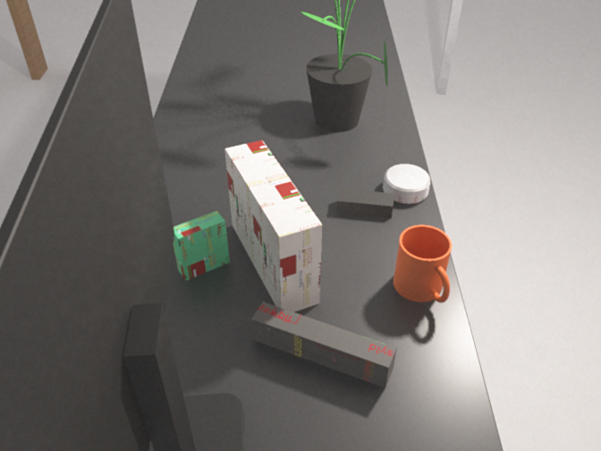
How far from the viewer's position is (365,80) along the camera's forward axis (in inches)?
46.25

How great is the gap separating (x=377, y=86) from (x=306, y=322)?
0.78 metres

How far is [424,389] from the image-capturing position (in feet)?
2.55

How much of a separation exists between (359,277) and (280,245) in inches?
7.96

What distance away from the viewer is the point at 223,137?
123.5cm

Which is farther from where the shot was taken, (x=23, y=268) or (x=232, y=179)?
(x=232, y=179)

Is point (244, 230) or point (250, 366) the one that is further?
point (244, 230)

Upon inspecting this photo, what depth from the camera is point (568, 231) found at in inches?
92.60

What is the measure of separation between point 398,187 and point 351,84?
0.813 ft

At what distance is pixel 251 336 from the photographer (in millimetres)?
846

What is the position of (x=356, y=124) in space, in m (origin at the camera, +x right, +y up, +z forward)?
(0.121, 0.217, 1.266)

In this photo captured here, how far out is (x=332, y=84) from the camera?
116.0 centimetres

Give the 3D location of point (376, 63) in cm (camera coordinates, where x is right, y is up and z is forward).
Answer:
(19.3, 41.2, 149.6)

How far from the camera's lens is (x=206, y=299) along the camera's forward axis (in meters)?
0.90

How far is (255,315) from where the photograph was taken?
81.5 cm

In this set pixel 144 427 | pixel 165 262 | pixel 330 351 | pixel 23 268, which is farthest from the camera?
pixel 330 351

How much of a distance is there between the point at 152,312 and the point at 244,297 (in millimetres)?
390

